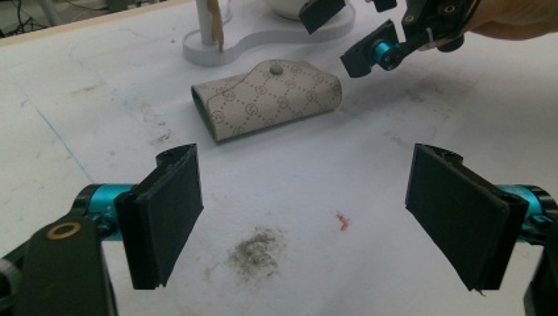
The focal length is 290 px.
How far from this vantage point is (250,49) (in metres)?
0.31

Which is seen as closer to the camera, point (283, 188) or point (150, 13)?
point (283, 188)

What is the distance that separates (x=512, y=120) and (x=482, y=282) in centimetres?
24.6

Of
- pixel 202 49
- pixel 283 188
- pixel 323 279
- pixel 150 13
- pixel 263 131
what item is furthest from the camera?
pixel 150 13

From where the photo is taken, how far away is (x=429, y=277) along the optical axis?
5.84 inches

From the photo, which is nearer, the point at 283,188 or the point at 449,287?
the point at 449,287

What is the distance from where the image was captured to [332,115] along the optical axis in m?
0.24

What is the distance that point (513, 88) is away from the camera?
11.36 inches

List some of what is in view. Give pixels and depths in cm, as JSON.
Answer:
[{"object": "small red fleck", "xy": [342, 220], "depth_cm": 16.9}, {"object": "beige patterned key pouch", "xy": [270, 99], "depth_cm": 20.6}]

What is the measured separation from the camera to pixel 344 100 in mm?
255

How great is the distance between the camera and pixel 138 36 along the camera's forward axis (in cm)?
32.1

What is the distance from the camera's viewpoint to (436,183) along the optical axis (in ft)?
0.29

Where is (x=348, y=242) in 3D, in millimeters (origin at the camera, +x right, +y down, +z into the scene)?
(39, 48, 159)

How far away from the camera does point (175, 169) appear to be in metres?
0.09

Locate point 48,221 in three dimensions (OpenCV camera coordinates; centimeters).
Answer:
(-12.7, 3.6, 15.6)

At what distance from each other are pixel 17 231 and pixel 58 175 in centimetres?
3.9

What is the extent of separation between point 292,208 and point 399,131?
118 mm

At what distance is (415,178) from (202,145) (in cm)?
14.7
